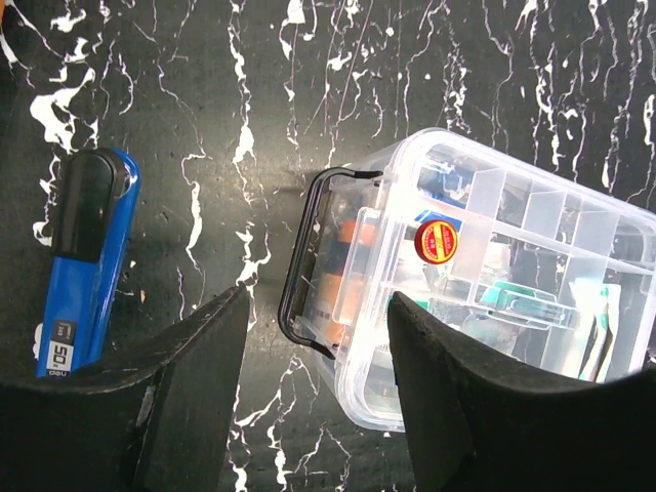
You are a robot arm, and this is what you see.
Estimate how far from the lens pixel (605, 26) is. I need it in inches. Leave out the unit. 15.6
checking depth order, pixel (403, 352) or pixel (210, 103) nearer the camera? pixel (403, 352)
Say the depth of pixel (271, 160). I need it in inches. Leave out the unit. 12.1
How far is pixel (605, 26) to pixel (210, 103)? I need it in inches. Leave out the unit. 15.6
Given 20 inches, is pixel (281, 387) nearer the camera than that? Yes
